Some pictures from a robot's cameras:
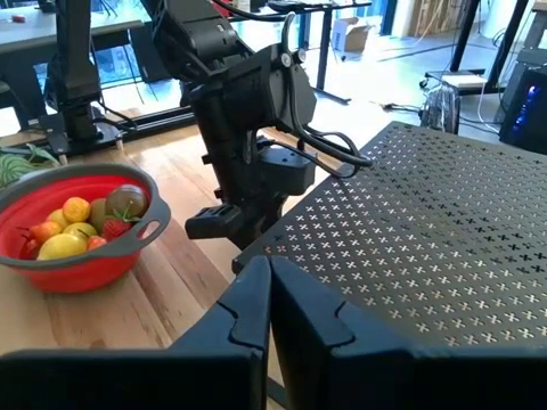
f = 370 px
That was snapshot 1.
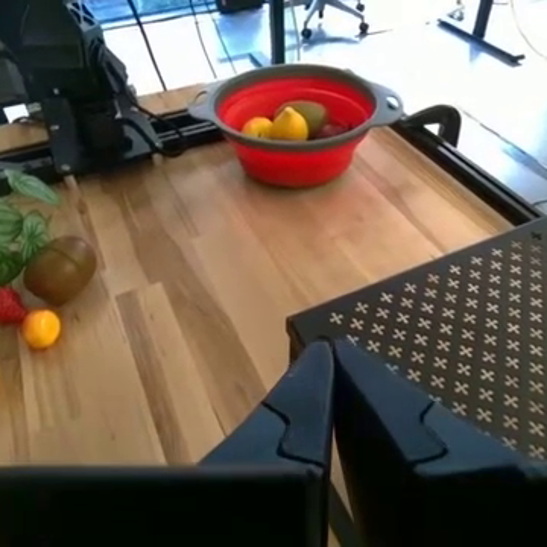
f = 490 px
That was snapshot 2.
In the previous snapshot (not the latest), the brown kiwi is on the left.
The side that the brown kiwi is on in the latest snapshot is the left.
